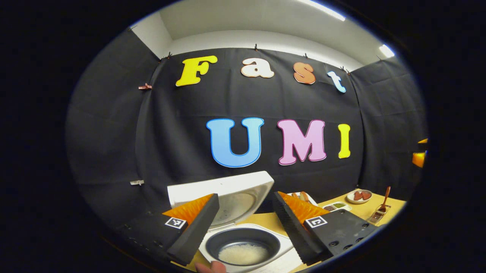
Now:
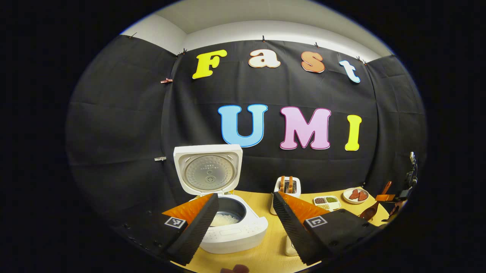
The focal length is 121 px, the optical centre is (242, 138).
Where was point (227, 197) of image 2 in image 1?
[243, 227]
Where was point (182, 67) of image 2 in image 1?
[164, 73]
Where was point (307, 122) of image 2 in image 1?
[304, 135]
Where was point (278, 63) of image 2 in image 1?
[271, 73]
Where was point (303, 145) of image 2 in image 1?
[302, 159]
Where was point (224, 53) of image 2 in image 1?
[214, 59]
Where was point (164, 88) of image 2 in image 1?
[141, 96]
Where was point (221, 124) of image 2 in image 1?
[210, 141]
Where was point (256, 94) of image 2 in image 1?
[250, 106]
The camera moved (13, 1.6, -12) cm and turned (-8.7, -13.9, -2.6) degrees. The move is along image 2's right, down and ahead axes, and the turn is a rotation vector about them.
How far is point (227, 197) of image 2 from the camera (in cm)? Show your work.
Same point in image 1: (243, 227)
Lens distortion: too large to triangulate
Estimated depth ≈ 45.6 cm
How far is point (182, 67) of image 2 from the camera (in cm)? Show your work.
Same point in image 1: (164, 73)
Lens distortion: too large to triangulate
Estimated depth ≈ 80.9 cm
